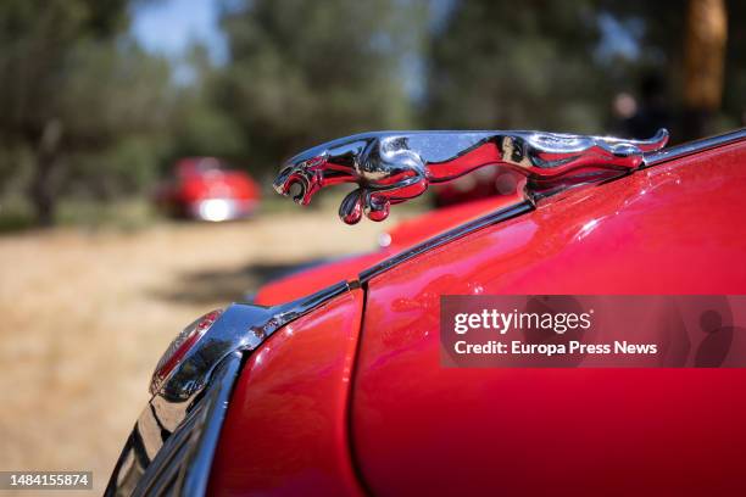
### Length of the straight line joining the spot at (x=250, y=319) and the chrome leaping jaguar hood ornament seen at (x=450, y=162)? Reply in plain English.
Looks like 13.3 centimetres.

### distance the spot at (x=593, y=391) and the spot at (x=741, y=189)
Reply in plain English.
Roughly 12.5 centimetres.

### Estimate depth: the chrome leaping jaguar hood ornament. Reply in plain English.
Somewhere near 46.9 centimetres.

### From where this photo was taken, how far away is the spot at (x=593, y=391)? Reply in plain English.
Somewhere near 44.3 centimetres.

### How far away from the viewer does the spot at (x=571, y=387) sit? Reply in plain English.
Roughly 44.5 centimetres.

